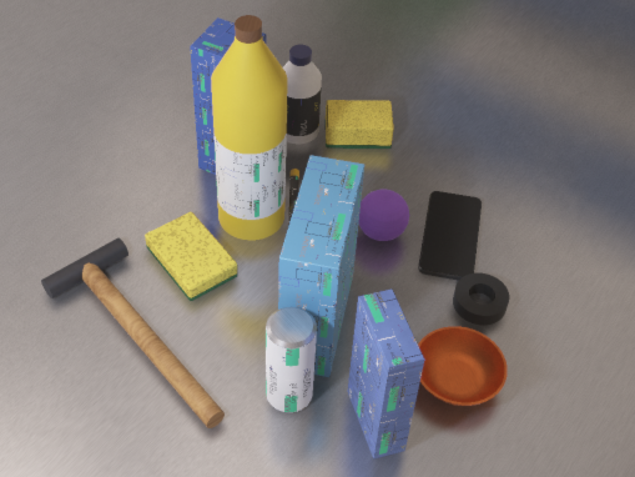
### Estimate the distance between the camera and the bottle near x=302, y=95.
1.32 m

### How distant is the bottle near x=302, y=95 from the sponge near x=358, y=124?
0.09 m

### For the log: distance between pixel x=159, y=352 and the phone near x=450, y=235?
0.41 m

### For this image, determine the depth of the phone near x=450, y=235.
1.28 m

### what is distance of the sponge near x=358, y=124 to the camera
1.36 m

